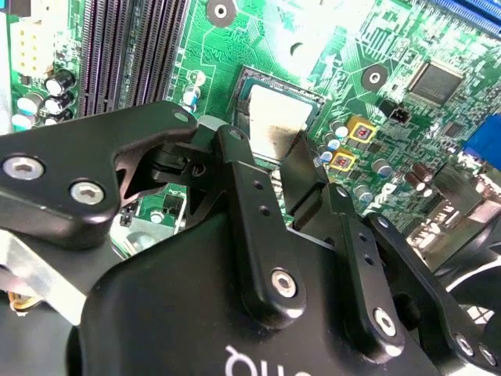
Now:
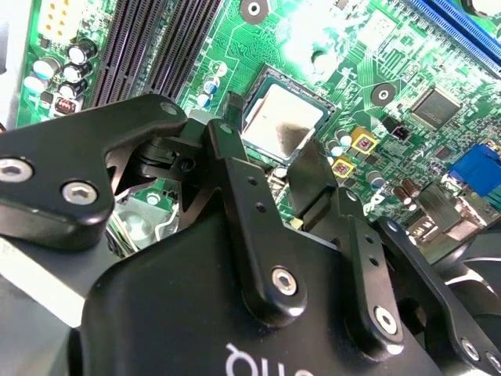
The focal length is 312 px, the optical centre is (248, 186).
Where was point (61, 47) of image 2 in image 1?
[41, 81]
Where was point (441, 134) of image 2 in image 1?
[447, 110]
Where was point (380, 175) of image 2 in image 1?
[387, 162]
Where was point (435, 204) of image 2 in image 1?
[452, 187]
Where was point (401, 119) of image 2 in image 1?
[399, 100]
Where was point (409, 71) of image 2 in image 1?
[399, 48]
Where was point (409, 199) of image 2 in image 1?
[423, 184]
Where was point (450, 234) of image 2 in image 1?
[473, 217]
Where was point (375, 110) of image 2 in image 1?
[368, 96]
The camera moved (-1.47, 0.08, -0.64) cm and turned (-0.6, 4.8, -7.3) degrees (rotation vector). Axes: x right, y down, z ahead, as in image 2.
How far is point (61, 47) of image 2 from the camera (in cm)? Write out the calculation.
Same point in image 1: (41, 81)
Lens distortion: small
Without the rotation = (41, 81) rotated by (0.6, -4.8, 7.3) degrees = (17, 42)
Shift in x = 17 - 61 = -44 px
Pixels from centre = 17 - 248 = -231 px
Depth = (focal length * move right - pixels from centre * move ahead) / shift = (312 * (-1.47) - (-231) * (-0.64)) / (-44) = (-458.64 - 147.84) / (-44) = -606.48 / (-44) = 13.8 cm
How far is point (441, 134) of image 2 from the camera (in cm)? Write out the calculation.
Same point in image 1: (447, 110)
Lens distortion: small
Without the rotation = (447, 110) rotated by (0.6, -4.8, 7.3) degrees = (420, 133)
Shift in x = 420 - 441 = -21 px
Pixels from centre = 420 - 248 = 172 px
Depth = (focal length * move right - pixels from centre * move ahead) / shift = (312 * (-1.47) - 172 * (-0.64)) / (-21) = (-458.64 - (-110.08)) / (-21) = -348.56 / (-21) = 16.6 cm
